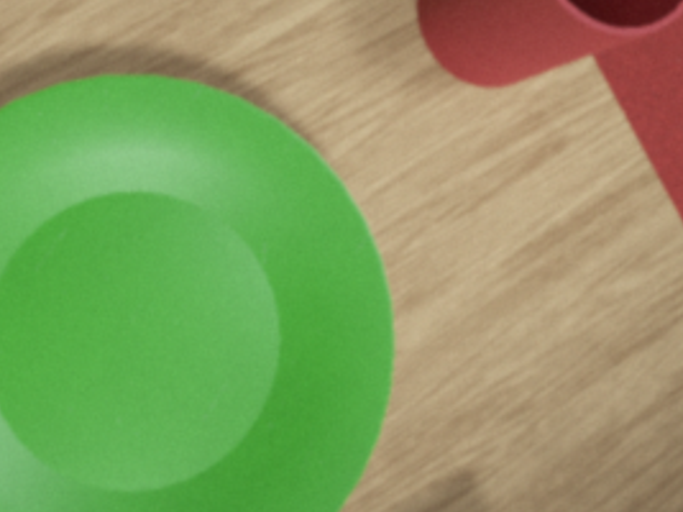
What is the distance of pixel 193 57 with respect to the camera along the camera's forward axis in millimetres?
382

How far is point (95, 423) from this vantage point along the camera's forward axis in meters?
0.354

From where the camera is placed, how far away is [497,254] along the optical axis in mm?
453

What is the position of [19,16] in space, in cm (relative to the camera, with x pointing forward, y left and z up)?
(34.4, 16.4, 12.4)

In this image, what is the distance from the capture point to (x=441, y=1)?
0.412 metres

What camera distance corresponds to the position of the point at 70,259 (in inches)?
13.77

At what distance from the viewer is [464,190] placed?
445mm

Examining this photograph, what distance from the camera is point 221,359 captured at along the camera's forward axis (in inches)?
15.01

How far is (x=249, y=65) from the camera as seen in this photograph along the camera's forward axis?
394 mm

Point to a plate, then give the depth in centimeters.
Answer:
[124, 349], 36.0 centimeters
